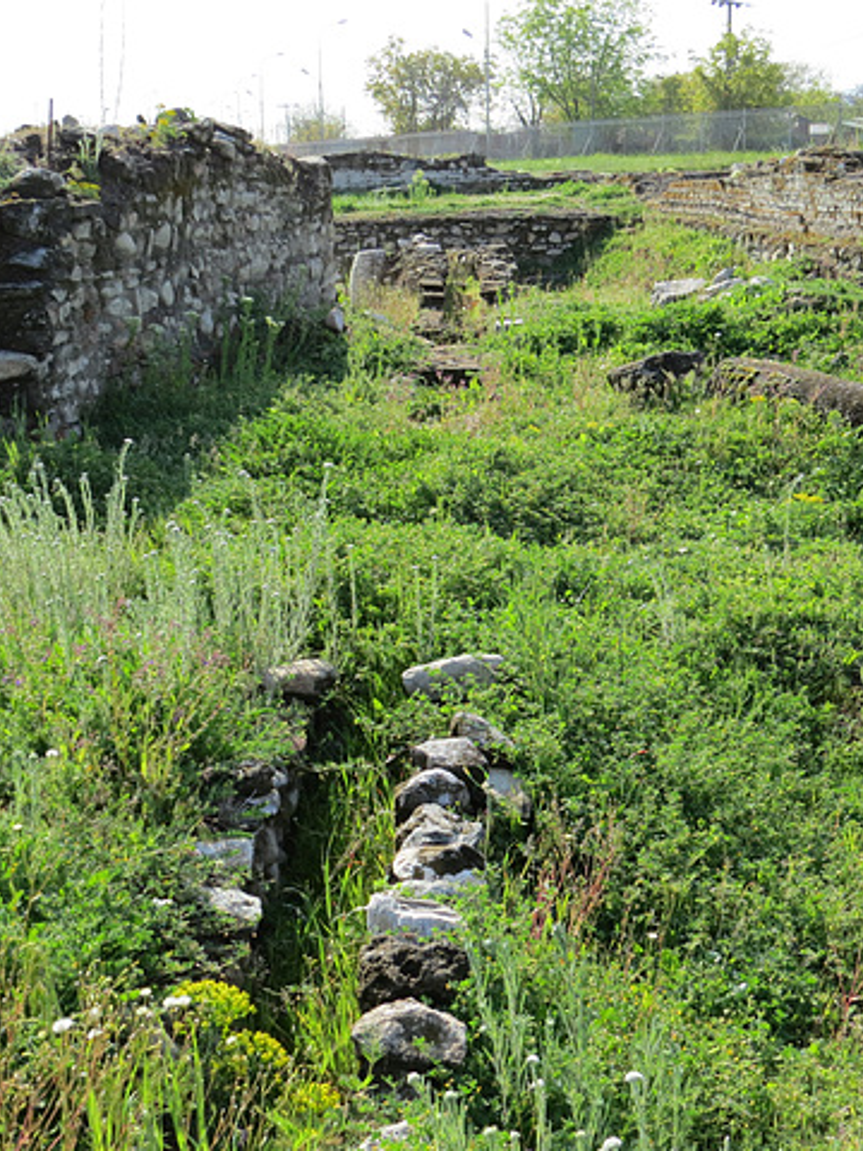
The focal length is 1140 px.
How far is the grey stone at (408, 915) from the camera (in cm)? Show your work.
Edges: (366, 913), (461, 917)
Actual span ~ 27.0 cm
Span in the image = sqrt((461 - 366)**2 + (917 - 913)**2) = 95 px
Distance = focal length * actual span / span in the image = 1140 * 27.0 / 95 = 324.0 cm
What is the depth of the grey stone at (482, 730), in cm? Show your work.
Edges: (451, 719), (513, 750)
Actual span ~ 25.8 cm
Span in the image = sqrt((513 - 451)**2 + (750 - 719)**2) = 69 px
Distance = focal length * actual span / span in the image = 1140 * 25.8 / 69 = 426.3 cm
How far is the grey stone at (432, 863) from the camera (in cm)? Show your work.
Edges: (391, 865), (482, 857)
Actual span ~ 28.3 cm
Span in the image = sqrt((482 - 391)**2 + (865 - 857)**2) = 91 px
Distance = focal length * actual span / span in the image = 1140 * 28.3 / 91 = 354.5 cm
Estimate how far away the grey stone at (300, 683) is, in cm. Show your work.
Edges: (267, 671), (334, 686)
Actual span ~ 26.4 cm
Span in the image = sqrt((334 - 267)**2 + (686 - 671)**2) = 69 px
Distance = focal length * actual span / span in the image = 1140 * 26.4 / 69 = 436.2 cm
